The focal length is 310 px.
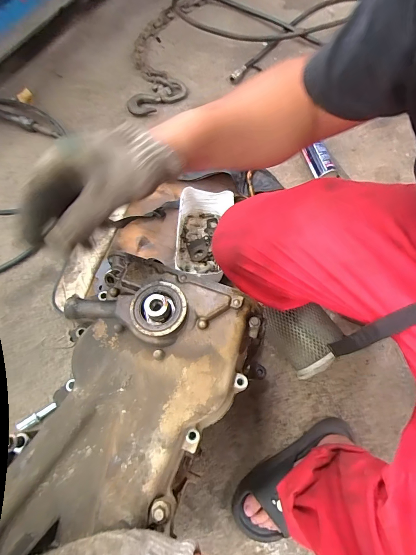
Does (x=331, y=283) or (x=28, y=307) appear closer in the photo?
(x=331, y=283)

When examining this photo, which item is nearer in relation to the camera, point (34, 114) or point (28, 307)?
point (28, 307)

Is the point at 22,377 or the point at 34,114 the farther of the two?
the point at 34,114

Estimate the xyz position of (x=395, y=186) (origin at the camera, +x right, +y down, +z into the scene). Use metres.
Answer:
(0.276, -0.134, 0.454)

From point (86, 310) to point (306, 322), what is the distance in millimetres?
429

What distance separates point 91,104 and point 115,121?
3.99 inches

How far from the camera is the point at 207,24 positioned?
106.3cm

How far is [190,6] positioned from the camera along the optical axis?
43.19 inches

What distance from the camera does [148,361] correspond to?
0.31 meters

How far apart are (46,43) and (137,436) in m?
1.34

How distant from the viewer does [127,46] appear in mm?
1052

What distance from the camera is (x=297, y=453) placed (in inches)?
23.68

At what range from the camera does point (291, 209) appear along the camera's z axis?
16.89 inches

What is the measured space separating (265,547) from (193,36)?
1401 mm

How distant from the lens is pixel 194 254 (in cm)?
76.6

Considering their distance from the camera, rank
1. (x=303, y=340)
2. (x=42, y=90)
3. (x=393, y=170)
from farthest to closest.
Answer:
1. (x=42, y=90)
2. (x=393, y=170)
3. (x=303, y=340)

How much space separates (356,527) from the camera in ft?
1.10

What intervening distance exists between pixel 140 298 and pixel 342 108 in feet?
0.95

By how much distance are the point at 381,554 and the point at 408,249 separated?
0.31 m

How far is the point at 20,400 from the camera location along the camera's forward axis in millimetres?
646

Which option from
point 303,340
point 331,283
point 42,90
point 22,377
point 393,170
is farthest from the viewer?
point 42,90

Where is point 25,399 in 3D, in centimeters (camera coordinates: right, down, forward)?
(-38.3, 25.5, 64.7)

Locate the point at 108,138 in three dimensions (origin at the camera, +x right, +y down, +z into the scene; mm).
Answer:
(-86, -121, 268)
